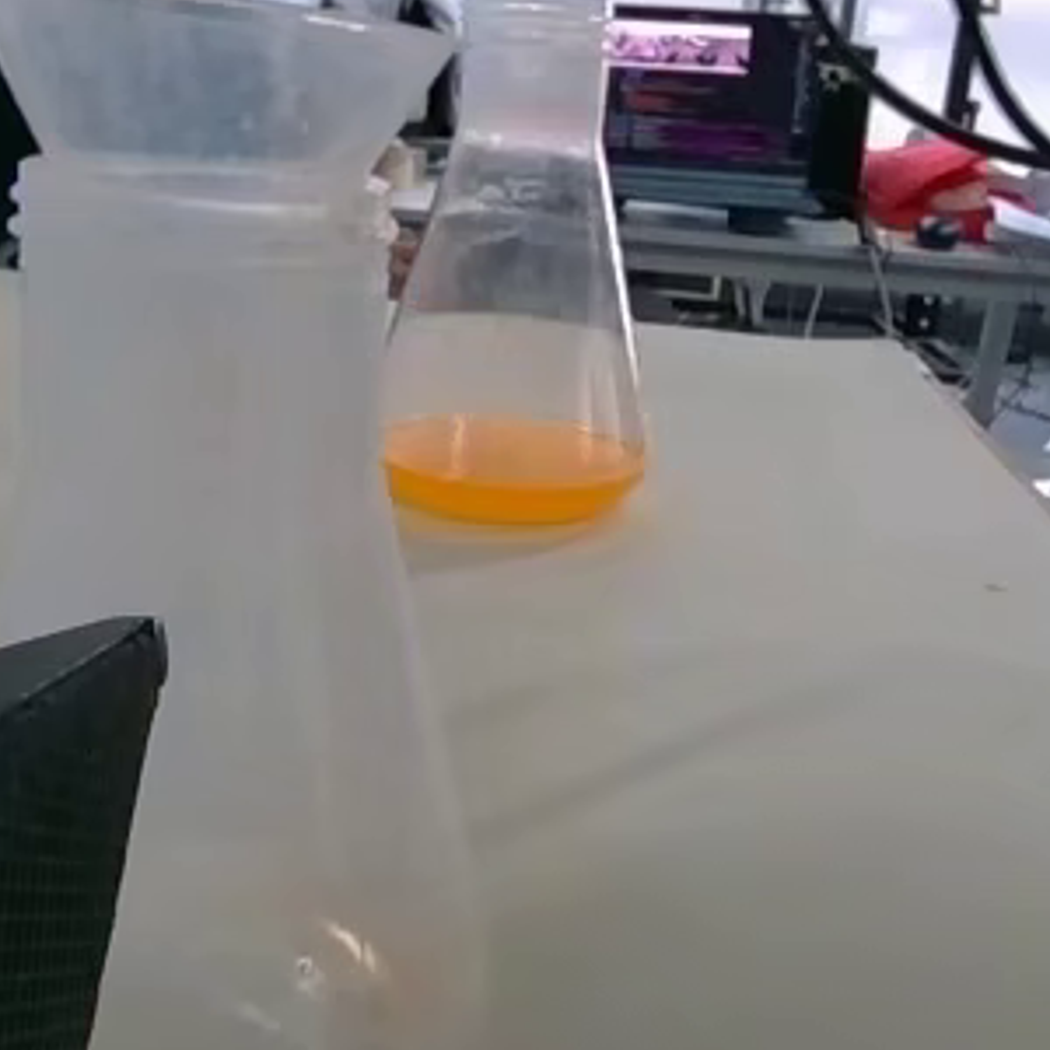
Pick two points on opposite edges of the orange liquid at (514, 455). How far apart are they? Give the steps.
Actual size: about 3.6 cm
Opposite edges: (509, 525), (517, 417)
Apparent size = sqrt((517 - 509)^2 + (525 - 417)^2) = 108 px
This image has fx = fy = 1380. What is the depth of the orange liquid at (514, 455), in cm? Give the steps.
Depth = focal length * actual size / apparent size = 1380 * 3.6 / 108 = 46.0 cm
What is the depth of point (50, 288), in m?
0.153
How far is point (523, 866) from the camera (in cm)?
26.0
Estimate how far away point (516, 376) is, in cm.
43.6
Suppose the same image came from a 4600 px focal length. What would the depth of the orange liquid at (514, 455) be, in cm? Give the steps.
Depth = focal length * actual size / apparent size = 4600 * 3.6 / 108 = 153.3 cm
